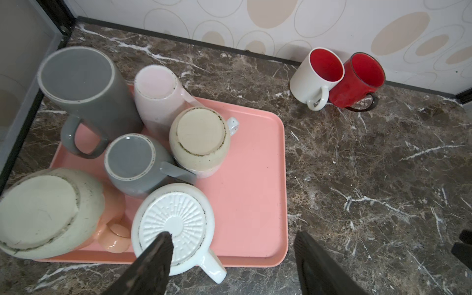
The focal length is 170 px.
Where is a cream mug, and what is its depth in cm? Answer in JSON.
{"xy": [200, 133], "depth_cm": 21.9}
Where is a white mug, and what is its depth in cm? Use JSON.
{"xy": [161, 95], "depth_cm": 21.5}
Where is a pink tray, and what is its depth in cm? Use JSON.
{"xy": [244, 191], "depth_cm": 30.4}
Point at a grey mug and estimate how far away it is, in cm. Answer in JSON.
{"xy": [81, 81], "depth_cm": 19.0}
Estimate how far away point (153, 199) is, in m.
0.190
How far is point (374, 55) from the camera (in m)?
0.457
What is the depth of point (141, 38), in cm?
36.0
